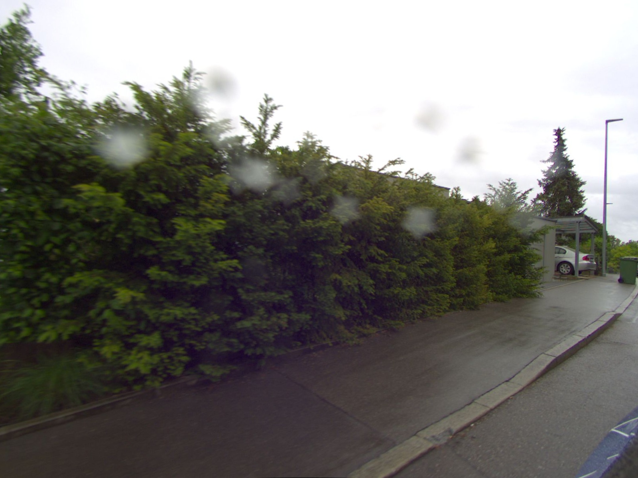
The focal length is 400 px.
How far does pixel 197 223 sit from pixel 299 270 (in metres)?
1.77

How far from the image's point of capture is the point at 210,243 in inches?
161

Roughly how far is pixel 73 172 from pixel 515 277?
32.1 ft

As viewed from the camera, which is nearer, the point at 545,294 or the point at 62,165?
the point at 62,165

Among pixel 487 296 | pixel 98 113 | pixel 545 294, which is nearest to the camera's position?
pixel 98 113

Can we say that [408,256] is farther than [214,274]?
Yes

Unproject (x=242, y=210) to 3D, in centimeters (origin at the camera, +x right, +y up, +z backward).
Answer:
(-73, 26, -373)

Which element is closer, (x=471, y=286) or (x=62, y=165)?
(x=62, y=165)

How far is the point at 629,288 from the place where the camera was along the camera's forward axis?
541 inches

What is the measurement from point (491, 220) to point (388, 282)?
13.3 feet

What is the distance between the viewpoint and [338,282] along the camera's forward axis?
199 inches

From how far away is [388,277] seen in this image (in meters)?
6.00

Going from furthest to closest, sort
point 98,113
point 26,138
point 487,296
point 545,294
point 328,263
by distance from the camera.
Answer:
point 545,294 → point 487,296 → point 328,263 → point 98,113 → point 26,138

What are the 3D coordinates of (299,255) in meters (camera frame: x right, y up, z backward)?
(-0.22, -0.18, -4.50)

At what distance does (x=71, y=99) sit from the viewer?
2919 millimetres

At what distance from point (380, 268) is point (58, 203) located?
3717 mm

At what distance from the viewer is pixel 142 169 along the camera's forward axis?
133 inches

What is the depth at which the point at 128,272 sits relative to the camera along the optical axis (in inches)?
136

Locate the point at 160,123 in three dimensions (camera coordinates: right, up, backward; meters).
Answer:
(-1.54, 1.07, -3.76)

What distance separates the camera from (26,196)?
302 cm

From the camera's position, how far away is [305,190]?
436 cm

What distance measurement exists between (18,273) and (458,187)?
7.95 meters

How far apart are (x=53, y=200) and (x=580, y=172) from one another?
92.7 ft
